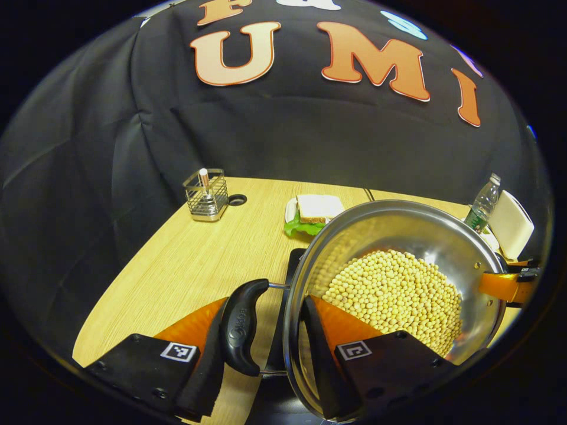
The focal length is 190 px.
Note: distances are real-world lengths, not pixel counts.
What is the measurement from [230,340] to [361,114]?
63.4 cm

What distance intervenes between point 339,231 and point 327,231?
0.020 meters

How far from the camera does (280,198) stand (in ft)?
1.786

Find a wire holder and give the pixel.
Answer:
[206,195]

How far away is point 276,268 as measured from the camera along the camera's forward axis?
12.96 inches

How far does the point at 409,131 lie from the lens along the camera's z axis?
44.4 cm

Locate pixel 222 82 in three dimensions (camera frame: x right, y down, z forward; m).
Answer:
(-0.185, -0.497, 0.463)

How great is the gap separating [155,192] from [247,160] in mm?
440

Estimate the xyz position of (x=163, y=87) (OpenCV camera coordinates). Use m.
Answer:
(-0.445, -0.567, 0.463)

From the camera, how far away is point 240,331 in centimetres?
8.5

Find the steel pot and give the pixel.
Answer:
(453, 248)

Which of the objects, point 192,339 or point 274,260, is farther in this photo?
point 274,260

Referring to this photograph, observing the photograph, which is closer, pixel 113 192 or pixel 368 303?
pixel 368 303

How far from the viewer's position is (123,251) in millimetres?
521

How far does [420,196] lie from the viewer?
55.2cm

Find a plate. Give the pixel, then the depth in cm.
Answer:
(290, 211), 46.1 cm

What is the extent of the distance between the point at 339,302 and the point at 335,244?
0.232ft

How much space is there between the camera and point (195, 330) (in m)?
0.078

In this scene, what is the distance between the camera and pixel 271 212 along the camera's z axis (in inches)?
19.05

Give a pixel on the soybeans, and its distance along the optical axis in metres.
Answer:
(393, 292), 0.171 metres

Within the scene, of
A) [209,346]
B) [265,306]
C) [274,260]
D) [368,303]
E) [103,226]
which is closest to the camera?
[209,346]
